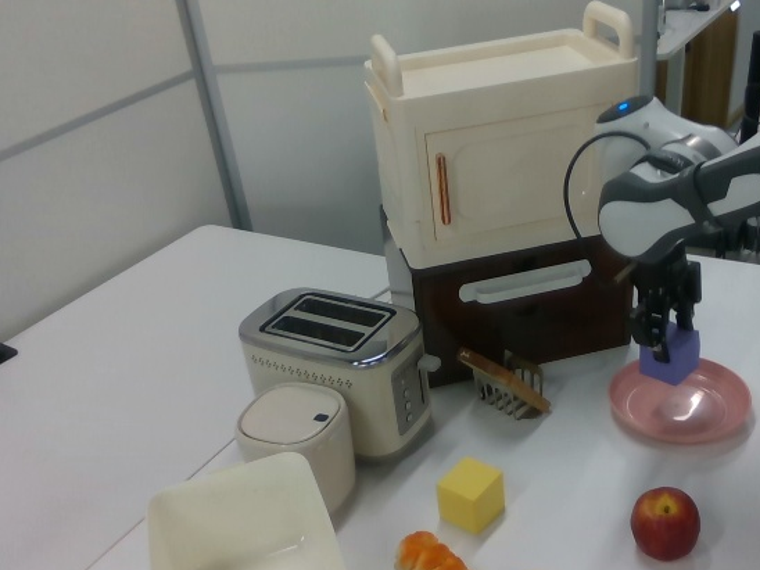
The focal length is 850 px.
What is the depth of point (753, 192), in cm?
77.1
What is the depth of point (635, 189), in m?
0.872
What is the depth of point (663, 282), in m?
1.066
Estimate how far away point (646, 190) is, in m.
0.862
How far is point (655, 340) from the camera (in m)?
1.110
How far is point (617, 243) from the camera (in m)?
0.915
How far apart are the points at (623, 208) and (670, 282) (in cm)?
21.8
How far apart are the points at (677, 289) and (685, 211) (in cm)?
28.7
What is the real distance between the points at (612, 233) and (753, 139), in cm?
18.7
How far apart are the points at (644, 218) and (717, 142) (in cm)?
13.4
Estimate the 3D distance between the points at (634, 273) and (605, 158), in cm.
16.7
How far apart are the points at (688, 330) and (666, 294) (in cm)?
10.1
